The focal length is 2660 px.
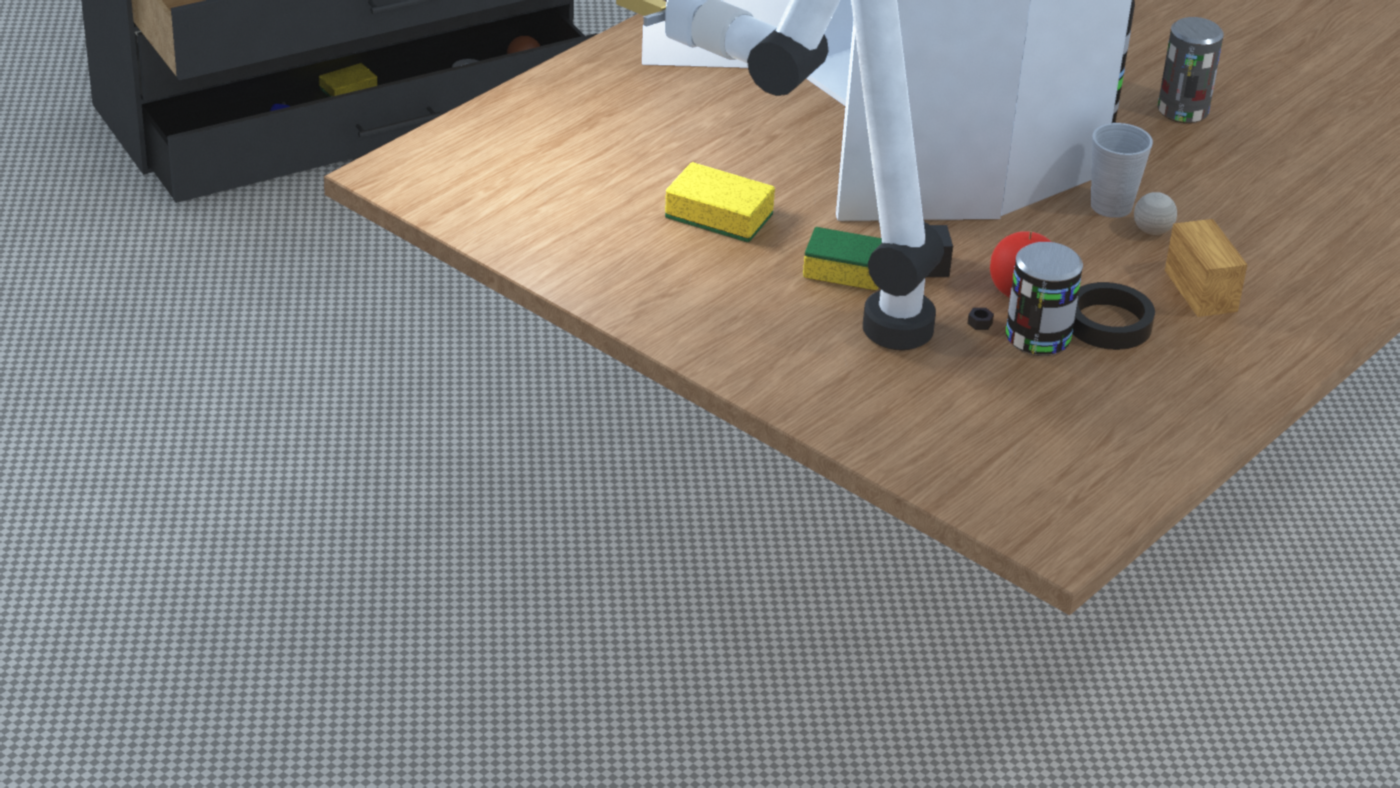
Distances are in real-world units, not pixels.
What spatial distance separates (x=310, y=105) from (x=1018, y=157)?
201.0 cm

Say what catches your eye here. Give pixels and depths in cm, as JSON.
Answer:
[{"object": "sponge", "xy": [840, 257], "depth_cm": 305.7}]

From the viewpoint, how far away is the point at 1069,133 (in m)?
3.205

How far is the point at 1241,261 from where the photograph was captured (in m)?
3.035

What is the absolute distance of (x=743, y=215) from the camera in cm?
311.6

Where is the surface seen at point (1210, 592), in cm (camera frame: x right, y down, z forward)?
(78.8, 30.6, 410.6)

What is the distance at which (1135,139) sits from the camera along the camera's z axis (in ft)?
10.518

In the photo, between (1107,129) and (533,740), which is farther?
(533,740)

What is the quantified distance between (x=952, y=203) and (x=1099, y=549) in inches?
23.91

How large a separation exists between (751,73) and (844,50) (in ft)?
2.387

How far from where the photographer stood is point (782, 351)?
296.8 centimetres

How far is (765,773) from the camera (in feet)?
12.314

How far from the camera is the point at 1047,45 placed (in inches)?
121.71

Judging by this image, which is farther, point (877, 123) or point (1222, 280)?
point (1222, 280)

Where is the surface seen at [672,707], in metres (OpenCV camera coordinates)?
(-0.040, 0.454, 3.850)

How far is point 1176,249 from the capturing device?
3.091 meters

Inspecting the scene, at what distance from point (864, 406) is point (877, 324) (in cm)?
11.7

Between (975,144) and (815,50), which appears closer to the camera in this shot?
(815,50)
